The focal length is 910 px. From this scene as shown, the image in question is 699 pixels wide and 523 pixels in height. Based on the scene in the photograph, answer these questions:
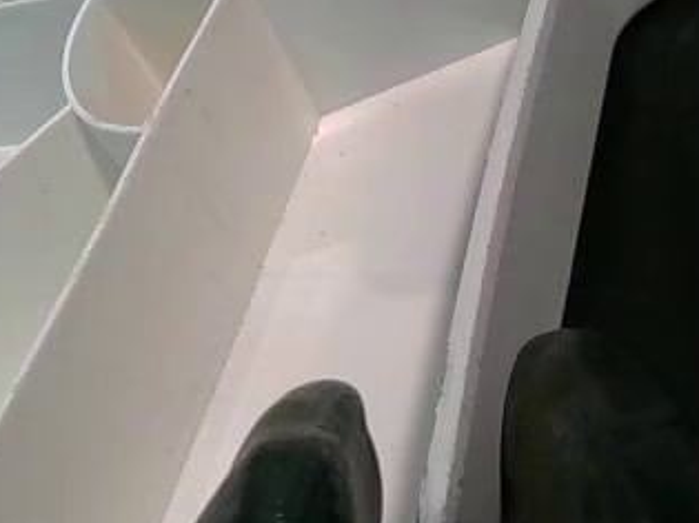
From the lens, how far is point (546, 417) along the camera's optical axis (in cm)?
8.1

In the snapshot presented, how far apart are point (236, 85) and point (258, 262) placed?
1.36 inches

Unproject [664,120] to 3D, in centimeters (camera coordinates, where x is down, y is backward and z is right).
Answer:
(-2.5, -16.2, 5.6)

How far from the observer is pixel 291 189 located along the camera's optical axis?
188mm

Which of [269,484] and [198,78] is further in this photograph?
[198,78]

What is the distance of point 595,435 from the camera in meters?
0.07

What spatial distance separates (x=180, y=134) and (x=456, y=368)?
86 mm

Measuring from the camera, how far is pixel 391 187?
17.7 cm

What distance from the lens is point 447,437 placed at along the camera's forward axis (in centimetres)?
8.7

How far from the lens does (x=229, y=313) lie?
0.539 ft

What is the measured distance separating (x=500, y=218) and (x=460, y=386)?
24mm

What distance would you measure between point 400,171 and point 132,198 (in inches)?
2.22

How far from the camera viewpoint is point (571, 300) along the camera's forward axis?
0.14 meters

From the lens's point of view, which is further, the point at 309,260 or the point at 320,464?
the point at 309,260

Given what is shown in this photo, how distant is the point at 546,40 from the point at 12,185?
4.15 inches

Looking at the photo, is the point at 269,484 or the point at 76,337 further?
the point at 76,337

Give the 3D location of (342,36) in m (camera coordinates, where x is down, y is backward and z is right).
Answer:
(-0.046, -0.189, -0.001)

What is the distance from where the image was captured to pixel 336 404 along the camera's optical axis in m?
0.09

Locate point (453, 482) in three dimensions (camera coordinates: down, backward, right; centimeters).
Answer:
(2.1, -8.4, 1.0)

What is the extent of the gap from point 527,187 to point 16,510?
0.08 metres

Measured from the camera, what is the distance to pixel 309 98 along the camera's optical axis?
19.7 centimetres
